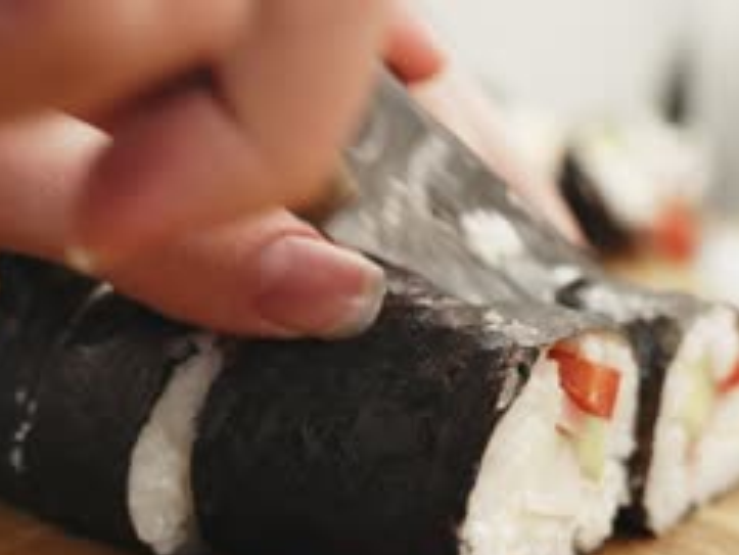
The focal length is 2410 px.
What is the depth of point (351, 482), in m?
0.244
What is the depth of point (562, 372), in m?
0.251
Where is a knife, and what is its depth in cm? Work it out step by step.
Pixel: (443, 210)
Endpoints: (348, 148), (562, 286)
Size in pixels = sqrt((562 - 348)**2 + (286 - 148)**2) = 255 px
Physical size ~ 2.8 cm
Depth = focal length * physical size / size in pixels = 2410 * 2.8 / 255 = 26.5 cm
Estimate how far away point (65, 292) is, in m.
0.270
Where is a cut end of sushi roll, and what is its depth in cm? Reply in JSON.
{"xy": [550, 476], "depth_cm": 25.1}
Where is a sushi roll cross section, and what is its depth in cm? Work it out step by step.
Pixel: (691, 397)
Endpoints: (673, 295), (709, 501)
Size in pixels = sqrt((709 - 673)**2 + (501 - 295)**2) = 209 px
Physical size ~ 2.3 cm
Depth = focal length * physical size / size in pixels = 2410 * 2.3 / 209 = 26.5 cm
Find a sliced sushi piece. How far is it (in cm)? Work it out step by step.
Pixel: (424, 449)
Endpoints: (194, 473), (633, 427)
Size in pixels = sqrt((633 - 194)**2 + (473 - 427)**2) = 441 px
Physical size ~ 4.5 cm
Depth = focal length * physical size / size in pixels = 2410 * 4.5 / 441 = 24.6 cm
